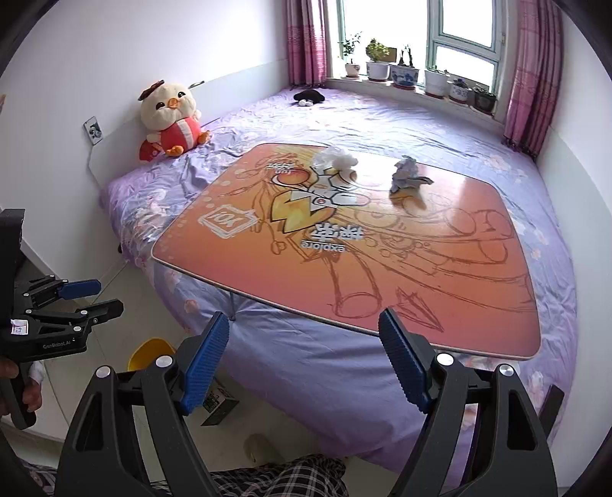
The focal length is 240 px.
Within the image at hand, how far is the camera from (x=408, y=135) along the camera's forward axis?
110.5 cm

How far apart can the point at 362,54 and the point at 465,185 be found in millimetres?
1828

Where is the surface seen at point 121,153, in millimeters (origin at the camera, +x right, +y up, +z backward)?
(-1062, 566, -956)

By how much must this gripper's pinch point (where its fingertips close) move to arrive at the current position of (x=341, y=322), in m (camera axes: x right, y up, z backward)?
(0.034, -0.033, -0.096)

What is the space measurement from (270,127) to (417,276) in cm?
128.3

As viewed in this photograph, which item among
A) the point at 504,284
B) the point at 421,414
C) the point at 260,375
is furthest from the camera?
the point at 260,375

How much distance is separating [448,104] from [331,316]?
183.3cm

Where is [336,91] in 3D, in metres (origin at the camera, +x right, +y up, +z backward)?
(0.263, 1.361, -1.648)

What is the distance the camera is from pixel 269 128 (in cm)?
122.0

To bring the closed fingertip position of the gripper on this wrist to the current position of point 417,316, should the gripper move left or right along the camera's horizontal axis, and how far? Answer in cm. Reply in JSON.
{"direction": "right", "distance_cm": 11.5}

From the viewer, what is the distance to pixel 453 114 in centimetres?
126.6

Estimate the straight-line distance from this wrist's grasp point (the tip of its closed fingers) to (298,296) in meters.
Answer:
0.120

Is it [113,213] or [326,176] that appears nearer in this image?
[326,176]

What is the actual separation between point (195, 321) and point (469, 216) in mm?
618

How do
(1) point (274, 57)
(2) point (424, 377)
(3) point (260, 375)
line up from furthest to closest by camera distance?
(1) point (274, 57), (3) point (260, 375), (2) point (424, 377)

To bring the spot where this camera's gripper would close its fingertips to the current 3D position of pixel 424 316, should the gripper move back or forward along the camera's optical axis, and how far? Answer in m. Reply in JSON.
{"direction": "forward", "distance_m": 0.089}

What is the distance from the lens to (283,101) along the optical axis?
1570 millimetres

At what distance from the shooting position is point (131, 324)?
101.4cm

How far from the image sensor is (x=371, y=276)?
257 mm

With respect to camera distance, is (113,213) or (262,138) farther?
(262,138)

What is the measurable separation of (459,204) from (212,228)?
1.325 ft

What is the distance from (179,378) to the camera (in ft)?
0.228

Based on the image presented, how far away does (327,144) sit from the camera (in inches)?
40.80

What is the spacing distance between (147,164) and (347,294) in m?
1.324

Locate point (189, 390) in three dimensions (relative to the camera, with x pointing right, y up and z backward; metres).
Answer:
(-0.042, -0.050, -0.067)

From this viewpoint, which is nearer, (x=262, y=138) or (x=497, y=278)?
(x=497, y=278)

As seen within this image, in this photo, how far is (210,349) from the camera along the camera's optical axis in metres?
0.092
